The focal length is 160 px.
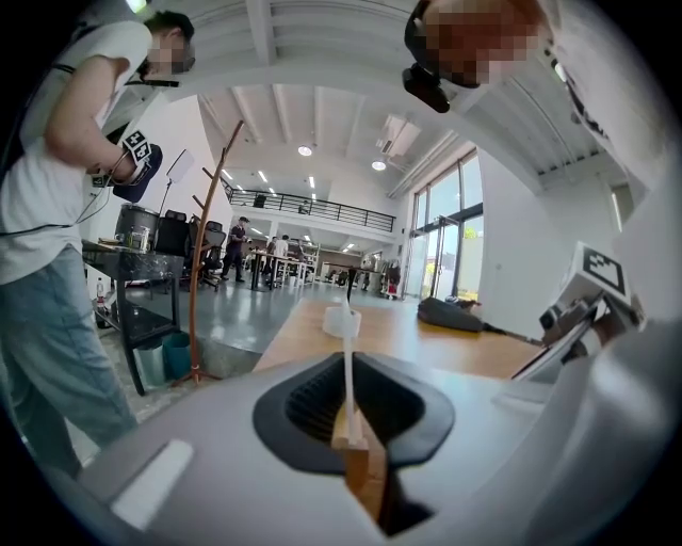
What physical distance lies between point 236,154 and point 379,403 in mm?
6822

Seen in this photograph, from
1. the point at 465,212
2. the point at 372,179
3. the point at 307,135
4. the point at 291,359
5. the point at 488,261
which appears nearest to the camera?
the point at 291,359

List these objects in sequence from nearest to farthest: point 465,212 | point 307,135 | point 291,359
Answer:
point 291,359 < point 465,212 < point 307,135

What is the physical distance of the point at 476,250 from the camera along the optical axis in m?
3.05

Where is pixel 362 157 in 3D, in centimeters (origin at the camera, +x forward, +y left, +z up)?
(491.1, -66.6, 410.2)

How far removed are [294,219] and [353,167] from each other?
2874 mm

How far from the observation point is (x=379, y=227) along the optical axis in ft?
19.30

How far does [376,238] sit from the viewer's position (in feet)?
19.08

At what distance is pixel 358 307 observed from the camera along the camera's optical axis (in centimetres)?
85.8

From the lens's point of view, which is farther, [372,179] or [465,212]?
[372,179]

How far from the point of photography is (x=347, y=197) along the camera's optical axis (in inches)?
219.19

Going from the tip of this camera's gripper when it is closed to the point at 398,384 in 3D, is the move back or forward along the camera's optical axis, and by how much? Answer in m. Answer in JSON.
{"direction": "back", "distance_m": 0.048}

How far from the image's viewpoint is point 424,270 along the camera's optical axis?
179.78 inches

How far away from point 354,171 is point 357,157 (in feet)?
1.71

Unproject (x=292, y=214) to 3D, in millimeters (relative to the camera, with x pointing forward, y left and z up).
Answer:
(5186, 1757, 2025)

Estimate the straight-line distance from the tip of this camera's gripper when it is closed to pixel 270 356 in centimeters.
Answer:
23.5

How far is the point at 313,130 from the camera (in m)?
3.95

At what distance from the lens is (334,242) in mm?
5915

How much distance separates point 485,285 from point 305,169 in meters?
6.09

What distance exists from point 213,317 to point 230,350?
0.59m

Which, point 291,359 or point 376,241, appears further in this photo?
point 376,241

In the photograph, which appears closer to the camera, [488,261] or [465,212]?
[488,261]

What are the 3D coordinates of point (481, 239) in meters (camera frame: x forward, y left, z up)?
(2.951, -3.101, 0.782)

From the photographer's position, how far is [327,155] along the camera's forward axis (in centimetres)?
492.6

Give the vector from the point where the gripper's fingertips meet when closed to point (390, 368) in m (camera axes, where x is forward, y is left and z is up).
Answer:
(-0.035, -0.016, 0.004)

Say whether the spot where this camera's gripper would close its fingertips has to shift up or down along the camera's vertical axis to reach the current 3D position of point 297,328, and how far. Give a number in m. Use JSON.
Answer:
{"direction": "down", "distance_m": 0.101}

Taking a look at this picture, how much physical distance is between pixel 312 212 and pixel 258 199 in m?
2.03
